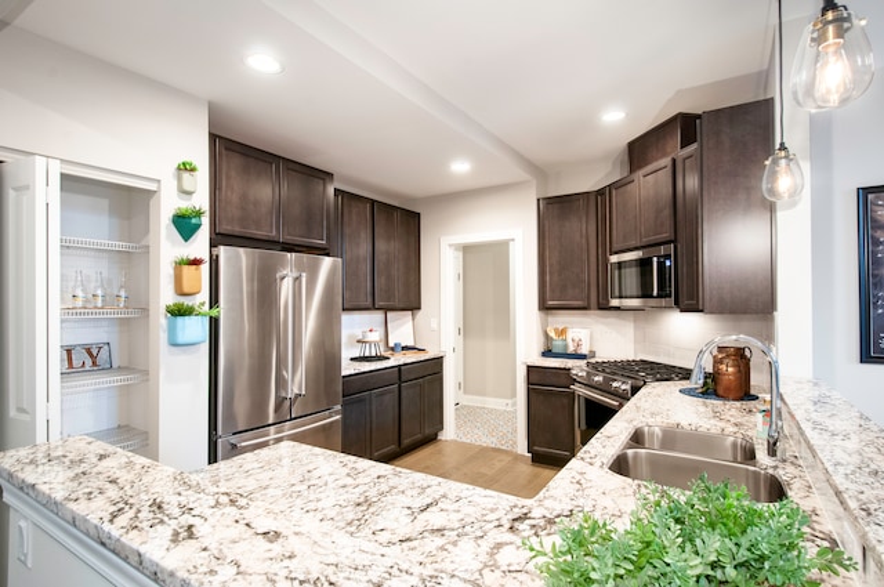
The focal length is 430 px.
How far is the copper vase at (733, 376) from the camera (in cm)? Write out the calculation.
Edges: (731, 346), (731, 400)
Actual size ≈ 28.8 cm
Size in the image = 400 - 346 = 54 px
Distance = focal length × actual size / size in the image = 430 × 28.8 / 54 = 229.3 cm
